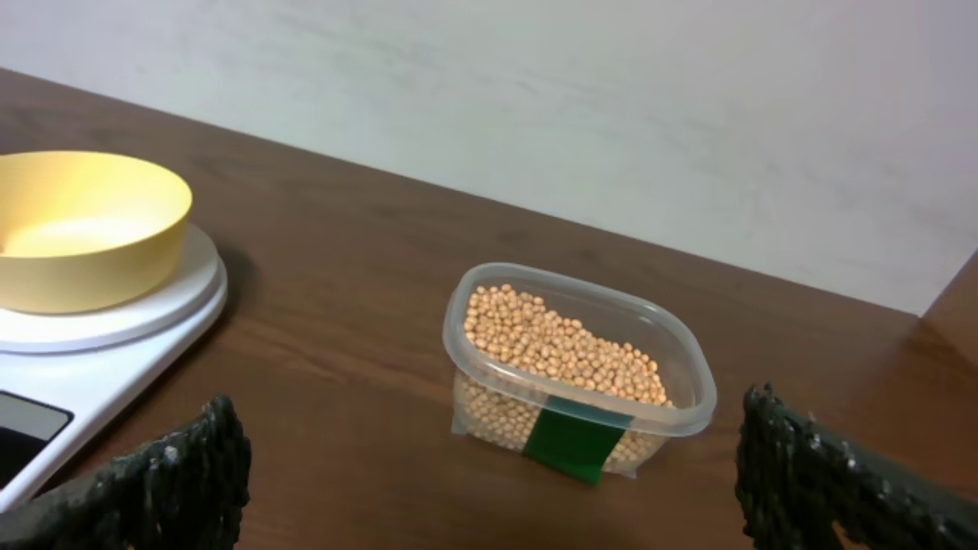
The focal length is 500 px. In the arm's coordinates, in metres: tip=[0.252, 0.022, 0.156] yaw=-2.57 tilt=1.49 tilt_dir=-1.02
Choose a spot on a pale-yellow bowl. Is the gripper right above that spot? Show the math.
Pale-yellow bowl: pixel (93, 205)
Going straight down, the gripper lands: below the picture
Gap right in the picture ~ -0.233 m
Gap up in the picture ~ 0.222 m
Picture right, in the arm's axes = (cos(yaw), sin(yaw)) = (cos(-2.57), sin(-2.57)) = (-0.841, -0.541)
Picture up, in the arm's axes = (-sin(yaw), cos(yaw)) = (0.541, -0.841)
Move = gap right * picture right + gap up * picture up = -0.233 * (-0.841, -0.541) + 0.222 * (0.541, -0.841) = (0.316, -0.061) m
Goal = tip + move = (0.252, 0.022) + (0.316, -0.061) = (0.568, -0.039) m
Distance to move = sqrt(0.316**2 + (-0.061)**2) = 0.322 m
Lined up (within 0.02 m)? 0.322 >= 0.02, so no
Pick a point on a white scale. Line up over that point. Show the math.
White scale: pixel (83, 359)
Going straight down, the gripper lands: below the picture
Gap right in the picture ~ -0.188 m
Gap up in the picture ~ 0.136 m
Picture right, in the arm's axes = (cos(yaw), sin(yaw)) = (cos(-2.57), sin(-2.57)) = (-0.841, -0.541)
Picture up, in the arm's axes = (-sin(yaw), cos(yaw)) = (0.541, -0.841)
Move = gap right * picture right + gap up * picture up = -0.188 * (-0.841, -0.541) + 0.136 * (0.541, -0.841) = (0.232, -0.013) m
Goal = tip + move = (0.252, 0.022) + (0.232, -0.013) = (0.484, 0.009) m
Distance to move = sqrt(0.232**2 + (-0.013)**2) = 0.232 m
Lined up before moving (within 0.02 m)? 0.232 >= 0.02, so no
